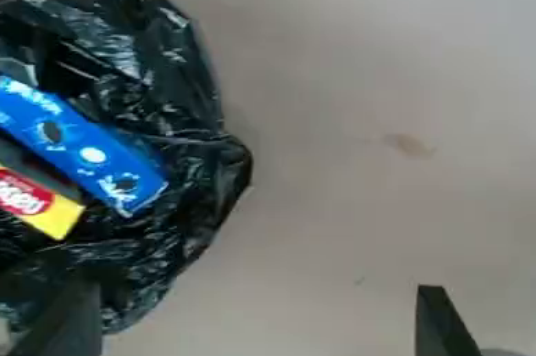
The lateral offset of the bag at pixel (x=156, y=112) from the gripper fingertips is 11.2 cm to the left.
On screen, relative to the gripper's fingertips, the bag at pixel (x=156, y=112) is higher.
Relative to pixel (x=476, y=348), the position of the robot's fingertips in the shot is higher.
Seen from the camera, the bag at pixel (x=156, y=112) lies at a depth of 46.4 cm.
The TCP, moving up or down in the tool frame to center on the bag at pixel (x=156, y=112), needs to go 1.7 cm up.
